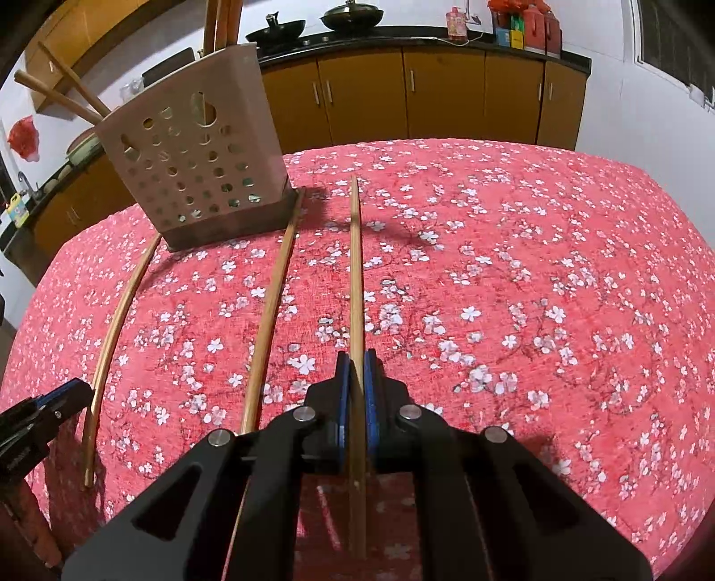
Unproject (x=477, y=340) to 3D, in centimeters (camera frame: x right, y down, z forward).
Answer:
(6.1, 2.5, 12.9)

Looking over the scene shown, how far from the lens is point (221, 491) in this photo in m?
0.05

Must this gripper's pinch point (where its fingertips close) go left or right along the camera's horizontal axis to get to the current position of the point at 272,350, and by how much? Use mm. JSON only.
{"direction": "left", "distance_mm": 46}

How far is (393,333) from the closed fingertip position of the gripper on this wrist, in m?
0.02

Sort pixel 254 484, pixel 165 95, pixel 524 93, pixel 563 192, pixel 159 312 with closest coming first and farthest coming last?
1. pixel 254 484
2. pixel 165 95
3. pixel 159 312
4. pixel 563 192
5. pixel 524 93

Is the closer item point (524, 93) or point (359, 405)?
point (359, 405)

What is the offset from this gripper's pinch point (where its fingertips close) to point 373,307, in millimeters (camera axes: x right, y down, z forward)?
(8, -27, 21)

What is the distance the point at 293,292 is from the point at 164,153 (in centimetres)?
13.9

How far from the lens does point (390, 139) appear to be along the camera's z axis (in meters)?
1.20

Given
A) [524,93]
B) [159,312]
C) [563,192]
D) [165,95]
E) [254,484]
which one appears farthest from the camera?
[524,93]

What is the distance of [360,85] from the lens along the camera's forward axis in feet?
3.20

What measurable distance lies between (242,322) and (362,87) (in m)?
1.24

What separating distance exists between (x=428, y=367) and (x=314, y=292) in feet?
0.25

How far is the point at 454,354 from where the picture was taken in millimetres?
126

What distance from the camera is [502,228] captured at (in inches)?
7.07

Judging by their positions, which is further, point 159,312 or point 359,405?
point 159,312

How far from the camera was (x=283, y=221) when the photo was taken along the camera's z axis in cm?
20.6

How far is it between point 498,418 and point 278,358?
0.367ft

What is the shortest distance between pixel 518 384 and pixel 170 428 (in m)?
0.18

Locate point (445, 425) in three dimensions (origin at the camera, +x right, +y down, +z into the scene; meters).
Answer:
(0.025, 0.039, 0.070)

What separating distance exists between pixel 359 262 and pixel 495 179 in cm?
16.6

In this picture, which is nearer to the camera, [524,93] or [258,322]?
[258,322]

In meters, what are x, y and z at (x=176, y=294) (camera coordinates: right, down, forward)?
(-0.137, 0.003, 0.177)

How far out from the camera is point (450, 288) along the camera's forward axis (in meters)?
0.15

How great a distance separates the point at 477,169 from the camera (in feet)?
0.78

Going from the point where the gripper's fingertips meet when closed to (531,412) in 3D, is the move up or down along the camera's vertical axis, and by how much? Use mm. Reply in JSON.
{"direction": "down", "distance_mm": 20}

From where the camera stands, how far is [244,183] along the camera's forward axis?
175mm
